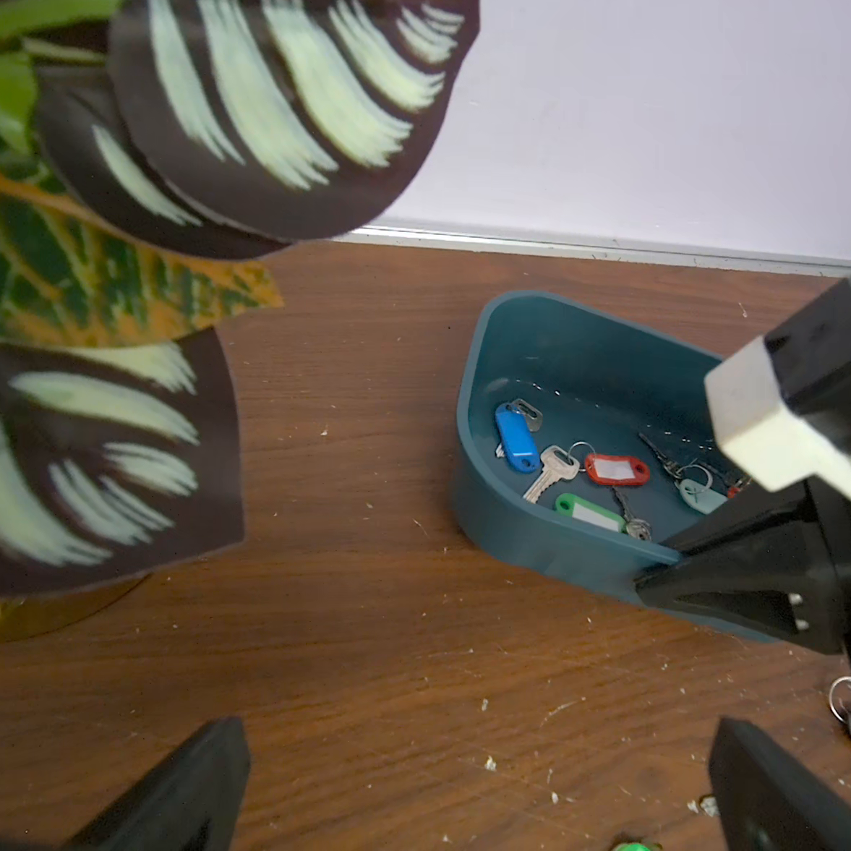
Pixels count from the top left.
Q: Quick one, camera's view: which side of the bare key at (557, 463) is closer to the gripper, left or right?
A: left
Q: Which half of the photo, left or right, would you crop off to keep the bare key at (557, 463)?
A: left
